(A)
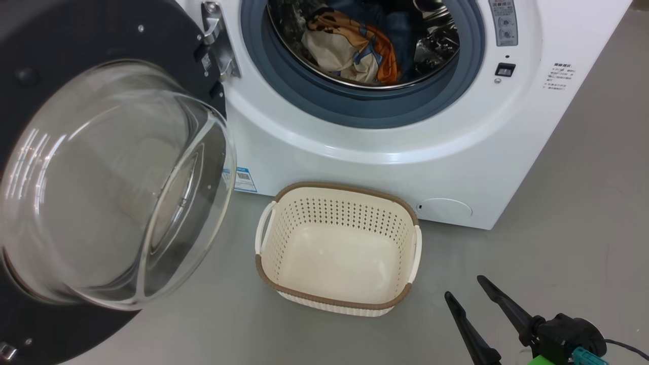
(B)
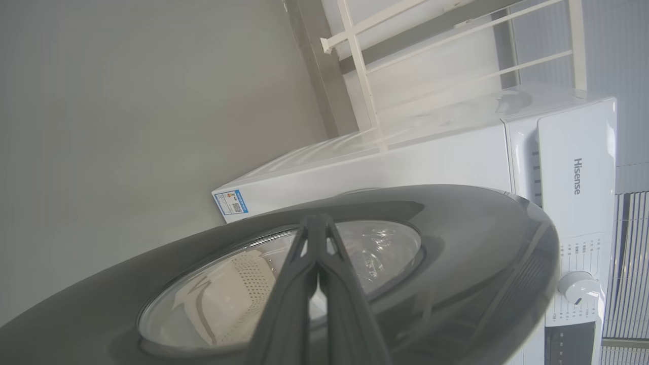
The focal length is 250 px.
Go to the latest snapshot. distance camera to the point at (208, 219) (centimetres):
57
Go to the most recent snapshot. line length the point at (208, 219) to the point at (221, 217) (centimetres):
4
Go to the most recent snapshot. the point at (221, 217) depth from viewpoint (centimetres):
61
